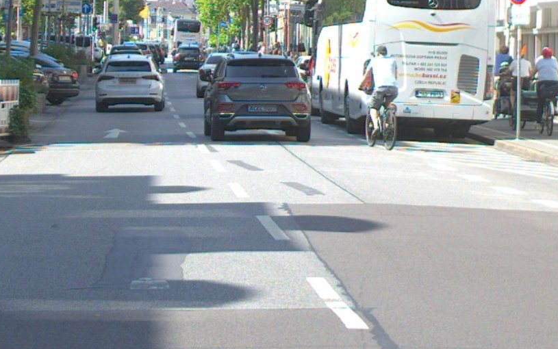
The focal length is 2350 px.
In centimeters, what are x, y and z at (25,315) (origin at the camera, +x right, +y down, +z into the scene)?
(-153, 84, 1418)

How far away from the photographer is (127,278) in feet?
53.8

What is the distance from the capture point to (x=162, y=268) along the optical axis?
1710 centimetres

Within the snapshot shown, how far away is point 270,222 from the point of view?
71.5ft

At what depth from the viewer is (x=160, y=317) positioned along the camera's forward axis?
46.0 ft

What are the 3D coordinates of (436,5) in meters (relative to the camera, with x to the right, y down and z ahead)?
(2.99, -3.19, 44.59)

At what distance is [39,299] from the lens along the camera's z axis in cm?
1512

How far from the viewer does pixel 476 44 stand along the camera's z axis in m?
44.7

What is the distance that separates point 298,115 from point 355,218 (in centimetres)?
1842

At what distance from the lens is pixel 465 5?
146 ft

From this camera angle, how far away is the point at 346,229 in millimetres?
20900

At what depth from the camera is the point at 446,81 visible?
44620mm

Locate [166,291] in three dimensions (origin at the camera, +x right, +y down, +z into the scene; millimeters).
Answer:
(-748, 771, 15600)
